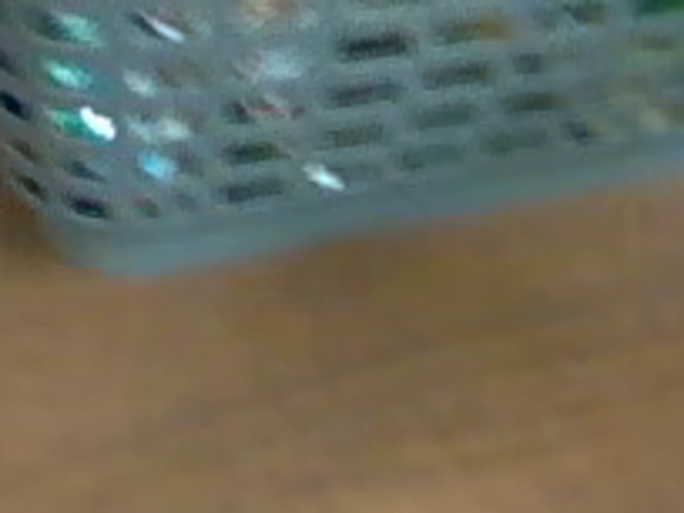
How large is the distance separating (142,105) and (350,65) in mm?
73

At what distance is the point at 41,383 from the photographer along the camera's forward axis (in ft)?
1.326

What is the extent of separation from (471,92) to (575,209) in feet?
0.364

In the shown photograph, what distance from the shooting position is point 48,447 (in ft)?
1.271

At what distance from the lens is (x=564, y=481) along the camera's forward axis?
1.340ft

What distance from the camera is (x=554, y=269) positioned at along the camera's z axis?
475 mm

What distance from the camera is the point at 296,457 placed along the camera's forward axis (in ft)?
1.309

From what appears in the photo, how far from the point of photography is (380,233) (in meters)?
0.478

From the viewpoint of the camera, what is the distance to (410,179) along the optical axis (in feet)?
1.472

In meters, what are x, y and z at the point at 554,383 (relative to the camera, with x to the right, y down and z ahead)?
(0.078, 0.047, 0.436)

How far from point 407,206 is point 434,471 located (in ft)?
0.386

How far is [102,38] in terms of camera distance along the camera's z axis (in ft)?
1.084

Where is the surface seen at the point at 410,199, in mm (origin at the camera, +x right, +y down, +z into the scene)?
(26, -24, 466)

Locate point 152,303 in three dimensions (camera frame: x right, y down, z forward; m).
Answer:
(-0.077, 0.019, 0.437)

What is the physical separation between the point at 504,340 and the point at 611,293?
5.4cm

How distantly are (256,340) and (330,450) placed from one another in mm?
55

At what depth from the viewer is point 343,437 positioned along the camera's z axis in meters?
0.407
